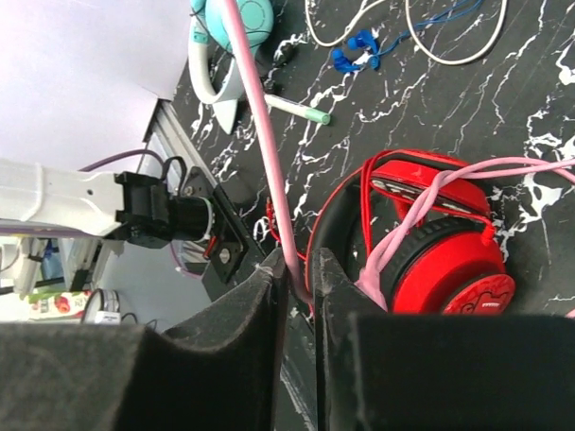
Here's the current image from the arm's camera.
[request] To bring the teal headphones at (253, 3) to the padded ear cup at (435, 230), should the robot move it toward the left or the right side of the image?
[reply] Right
[request] to bring the padded ear cup at (435, 230) to the teal headphones at (253, 3), closer to camera or farther from camera?
[reply] Farther
[request] Image-space vertical direction needed to move the teal headphones at (253, 3) onto the padded ear cup at (435, 230): up or down?
[reply] Down
